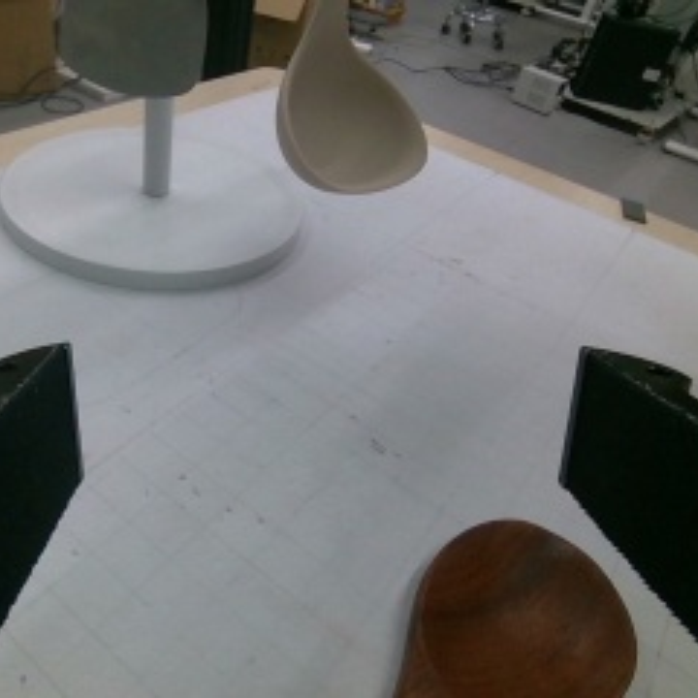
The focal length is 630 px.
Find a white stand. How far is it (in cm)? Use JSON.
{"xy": [196, 231], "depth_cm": 41.1}
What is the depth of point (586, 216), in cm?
54.2
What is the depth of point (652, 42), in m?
2.604
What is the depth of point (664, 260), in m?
0.504
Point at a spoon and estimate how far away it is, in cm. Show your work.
Pixel: (350, 135)
Opposite edges: (297, 47), (381, 187)
Span in pixels = √((381 - 297)² + (187 - 47)²) = 163 px
Actual span ≈ 7.3 cm
Depth = focal length × actual span / span in pixels = 630 × 7.3 / 163 = 28.2 cm
